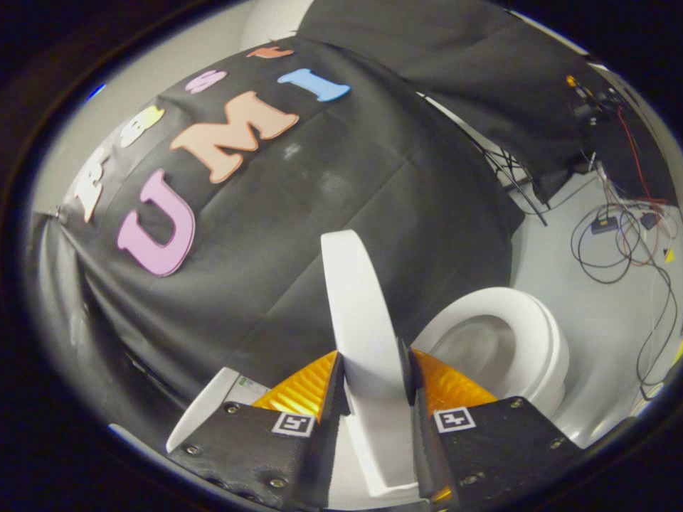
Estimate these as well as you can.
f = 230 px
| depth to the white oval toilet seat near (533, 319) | 8.0 inches |
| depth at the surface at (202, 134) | 22.5 inches |
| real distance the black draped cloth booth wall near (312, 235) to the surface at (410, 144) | 19.0 inches |
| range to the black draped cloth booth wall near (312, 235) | 25.5 inches |
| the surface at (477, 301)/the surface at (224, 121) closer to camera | the surface at (477, 301) |
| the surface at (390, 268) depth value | 26.2 inches |
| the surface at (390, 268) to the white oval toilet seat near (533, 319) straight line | 18.6 inches |
